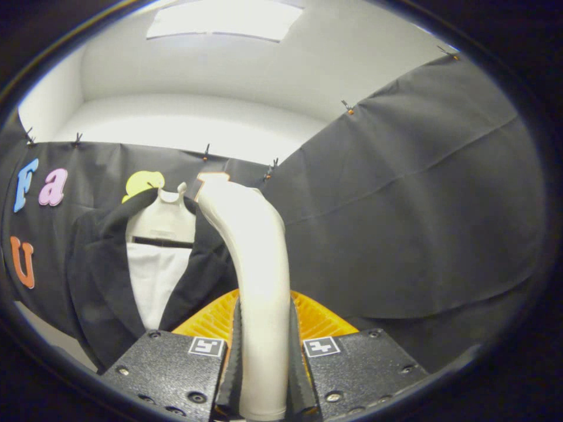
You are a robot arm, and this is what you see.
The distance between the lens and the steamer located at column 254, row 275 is 0.108 m.
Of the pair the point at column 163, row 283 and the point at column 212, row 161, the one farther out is the point at column 212, row 161.
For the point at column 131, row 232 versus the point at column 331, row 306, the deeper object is the point at column 331, row 306.
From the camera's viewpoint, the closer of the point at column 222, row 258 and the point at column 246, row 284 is the point at column 246, row 284.
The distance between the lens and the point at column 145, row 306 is 0.193 m.
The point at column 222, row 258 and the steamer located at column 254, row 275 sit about 0.194 m from each other.
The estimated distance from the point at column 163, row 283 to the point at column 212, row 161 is 0.824 m.
